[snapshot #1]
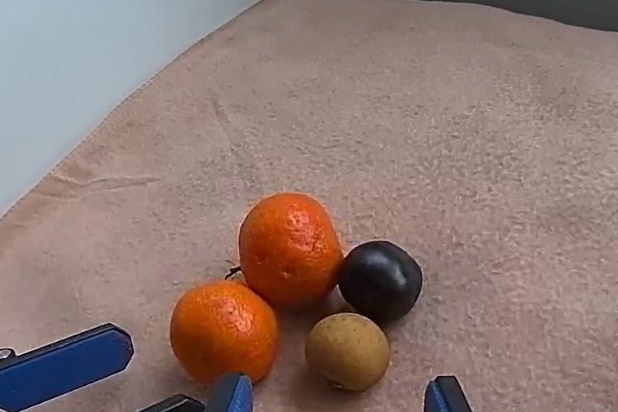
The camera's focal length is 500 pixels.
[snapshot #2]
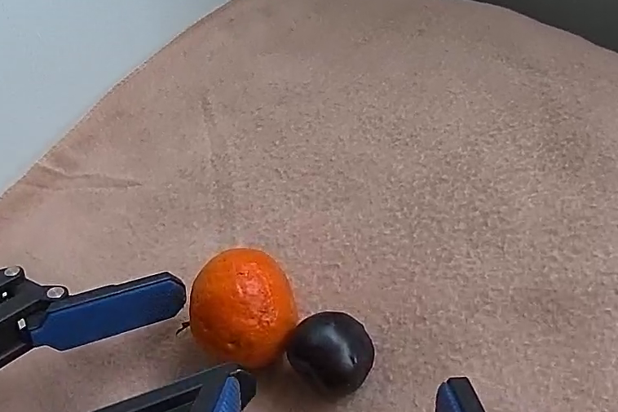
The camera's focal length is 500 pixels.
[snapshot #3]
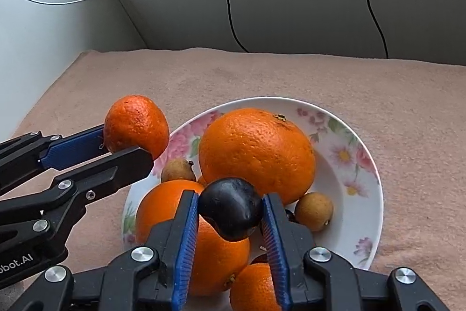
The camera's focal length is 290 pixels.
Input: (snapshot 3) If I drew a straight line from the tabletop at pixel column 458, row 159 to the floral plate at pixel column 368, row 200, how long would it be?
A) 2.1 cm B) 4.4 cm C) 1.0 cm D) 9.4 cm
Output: D) 9.4 cm
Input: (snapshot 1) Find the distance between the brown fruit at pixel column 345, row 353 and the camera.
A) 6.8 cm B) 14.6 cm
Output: B) 14.6 cm
